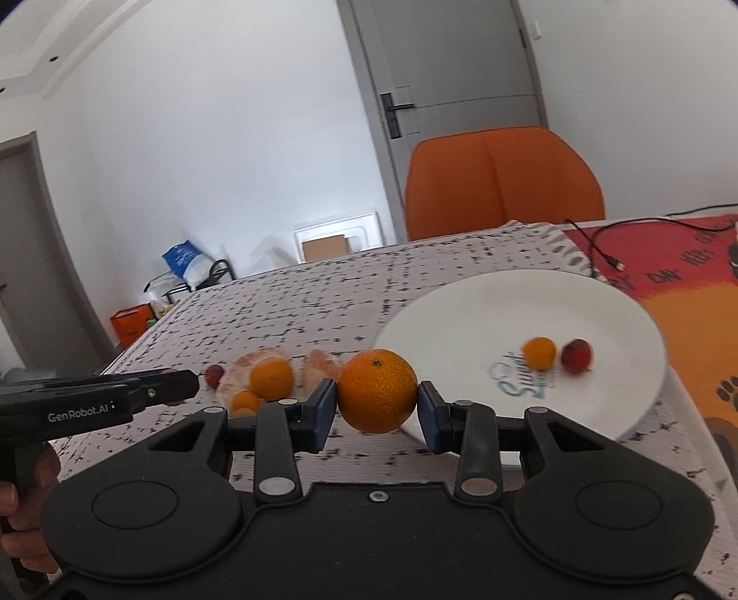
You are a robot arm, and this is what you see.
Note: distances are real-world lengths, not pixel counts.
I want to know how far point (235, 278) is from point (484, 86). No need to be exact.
About 178 centimeters
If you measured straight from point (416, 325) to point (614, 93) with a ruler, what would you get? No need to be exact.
About 112 centimeters
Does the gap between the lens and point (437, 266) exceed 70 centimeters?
No
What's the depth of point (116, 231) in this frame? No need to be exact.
About 190 centimeters
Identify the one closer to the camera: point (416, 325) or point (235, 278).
Point (416, 325)
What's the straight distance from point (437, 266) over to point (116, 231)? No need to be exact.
About 249 centimeters
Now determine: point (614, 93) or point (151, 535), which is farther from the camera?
Point (614, 93)
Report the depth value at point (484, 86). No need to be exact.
About 137 centimeters
